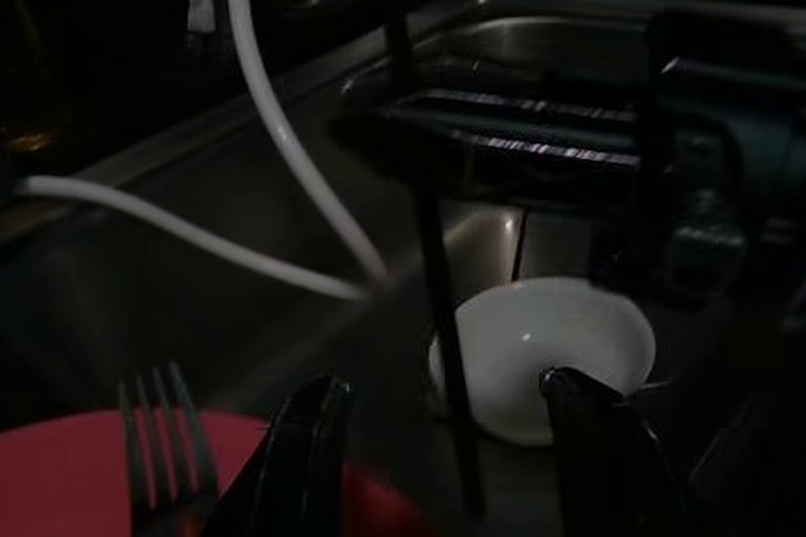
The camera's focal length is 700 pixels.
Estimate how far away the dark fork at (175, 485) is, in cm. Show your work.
Physical size ≈ 2.3 cm
Endpoints: (128, 489), (217, 482)
Apparent size = sqrt((217 - 128)^2 + (489 - 482)^2) = 89 px
Depth = focal length * physical size / apparent size = 700 * 2.3 / 89 = 18.1 cm
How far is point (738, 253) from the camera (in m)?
0.14
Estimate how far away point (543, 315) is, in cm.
50.8
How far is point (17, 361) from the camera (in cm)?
25.2
